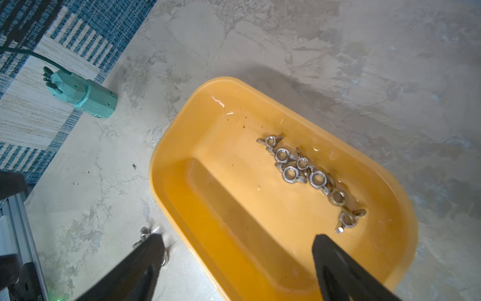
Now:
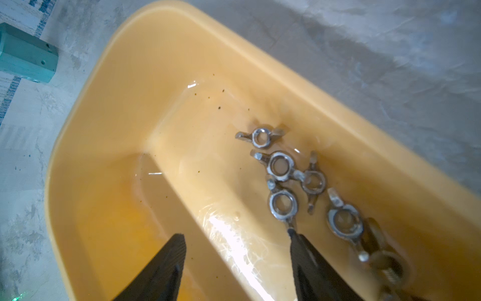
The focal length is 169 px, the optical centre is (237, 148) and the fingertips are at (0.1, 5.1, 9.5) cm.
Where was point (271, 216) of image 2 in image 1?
[283, 182]
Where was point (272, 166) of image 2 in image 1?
[278, 156]
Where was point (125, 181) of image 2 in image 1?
[182, 176]
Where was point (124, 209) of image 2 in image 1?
[184, 192]
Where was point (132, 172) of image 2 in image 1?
[185, 171]
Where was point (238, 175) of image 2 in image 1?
[257, 164]
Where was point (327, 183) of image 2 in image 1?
[308, 162]
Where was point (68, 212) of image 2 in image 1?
[161, 189]
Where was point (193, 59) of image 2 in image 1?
[229, 101]
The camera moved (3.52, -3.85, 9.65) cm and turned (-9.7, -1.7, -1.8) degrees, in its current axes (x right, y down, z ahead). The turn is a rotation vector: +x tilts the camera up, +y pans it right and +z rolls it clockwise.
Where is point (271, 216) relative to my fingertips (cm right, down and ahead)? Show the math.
Same point in image 1: (283, 182)
Lens distortion: small
Corrected for the turn = (283, 182) rotated by (9.7, 1.7, 1.8) degrees = (287, 155)
Shift in y = 155 - 216 = -61 px
Pixels from centre = 155 - 148 = 7 px
Depth = (focal length * move down - pixels from centre * move ahead) / shift = (169 * (-3.85) - 7 * 9.65) / (-61) = (-650.65 - 67.55) / (-61) = -718.2 / (-61) = 11.8 cm
Right of the camera: about 2.4 cm
Down from the camera: about 4.4 cm
From the fingertips = (right, down, depth) - fingertips = (2.4, 4.4, 11.8) - (0.1, 5.1, 9.5) = (2.3, -0.7, 2.3) cm
Is that point where the fingertips would close? no
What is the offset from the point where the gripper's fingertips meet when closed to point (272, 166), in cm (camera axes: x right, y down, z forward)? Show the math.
Same point in image 1: (278, 156)
Lens distortion: small
Corrected for the turn = (278, 156) rotated by (9.7, 1.7, 1.8) degrees = (284, 129)
Shift in y = 129 - 166 = -37 px
Pixels from centre = 129 - 148 = -19 px
Depth = (focal length * move down - pixels from centre * move ahead) / shift = (169 * (-3.85) - (-19) * 9.65) / (-37) = (-650.65 - (-183.35)) / (-37) = -467.3 / (-37) = 12.6 cm
Right of the camera = (x - centre x) * depth / focal length = (272 - 237) * 12.6 / 169 = 2.6 cm
Down from the camera = (y - centre y) * depth / focal length = (166 - 148) * 12.6 / 169 = 1.3 cm
From the fingertips = (right, down, depth) - fingertips = (2.6, 1.3, 12.6) - (0.1, 5.1, 9.5) = (2.5, -3.8, 3.1) cm
Is that point where the fingertips would close? no
